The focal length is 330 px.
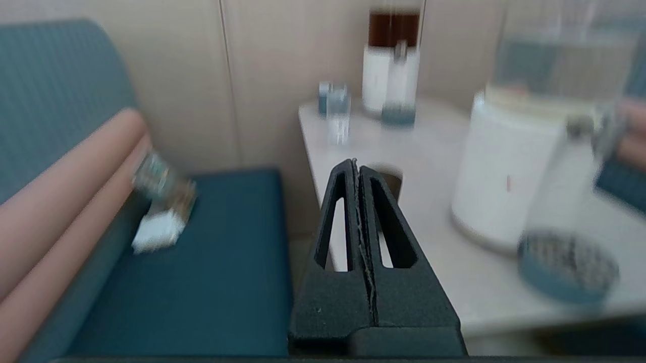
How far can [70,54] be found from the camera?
93.9 cm

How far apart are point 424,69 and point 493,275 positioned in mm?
1284

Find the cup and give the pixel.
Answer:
(391, 182)

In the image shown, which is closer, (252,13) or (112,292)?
(112,292)

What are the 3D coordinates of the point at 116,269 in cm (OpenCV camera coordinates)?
(-61.1, 24.9, 96.6)

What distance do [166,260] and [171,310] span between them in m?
0.220

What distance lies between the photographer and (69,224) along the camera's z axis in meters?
0.744

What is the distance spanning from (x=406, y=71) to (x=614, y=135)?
833 mm

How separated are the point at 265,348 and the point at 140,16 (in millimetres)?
1291

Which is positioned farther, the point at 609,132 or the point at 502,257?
the point at 502,257

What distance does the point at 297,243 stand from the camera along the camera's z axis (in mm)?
1717

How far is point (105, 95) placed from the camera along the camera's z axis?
1.102 metres

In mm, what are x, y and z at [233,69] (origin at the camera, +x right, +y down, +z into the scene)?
(-390, -508, 1430)

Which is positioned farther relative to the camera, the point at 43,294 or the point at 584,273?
the point at 43,294

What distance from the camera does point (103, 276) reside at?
2.946 ft

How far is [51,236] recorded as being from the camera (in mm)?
678

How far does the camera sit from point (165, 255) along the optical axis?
1.020 meters

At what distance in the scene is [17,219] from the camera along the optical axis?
2.024 feet
